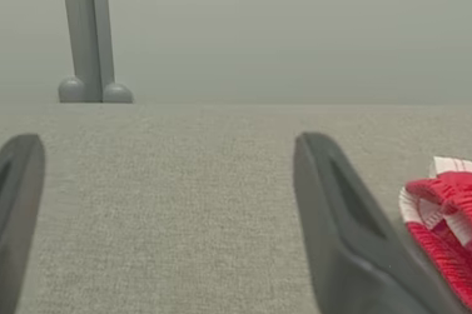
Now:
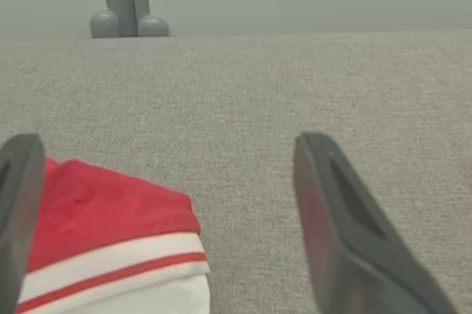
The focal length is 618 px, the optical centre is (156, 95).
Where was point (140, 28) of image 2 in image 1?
[105, 94]
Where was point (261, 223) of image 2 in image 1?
[201, 266]
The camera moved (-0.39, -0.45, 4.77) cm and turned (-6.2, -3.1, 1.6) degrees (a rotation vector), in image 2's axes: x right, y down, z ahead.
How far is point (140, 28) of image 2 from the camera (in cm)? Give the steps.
Same point in image 1: (105, 94)
Lens distortion: small
Without the rotation = (105, 94) rotated by (6.2, 3.1, -1.6) degrees = (137, 28)
Parallax in x = 137 - 140 = -3 px, too small to triangulate
Depth: about 79.0 cm
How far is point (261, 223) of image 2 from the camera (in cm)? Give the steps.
Same point in image 1: (201, 266)
Lens distortion: small
Without the rotation = (201, 266) rotated by (6.2, 3.1, -1.6) degrees = (237, 195)
Parallax in y = 195 - 223 = -28 px
Pixels from centre = 195 - 95 = 100 px
Depth = (focal length * move down - pixels from centre * move ahead) / parallax = (618 * (-0.45) - 100 * 4.77) / (-28) = (-278.1 - 477) / (-28) = -755.1 / (-28) = 27.0 cm
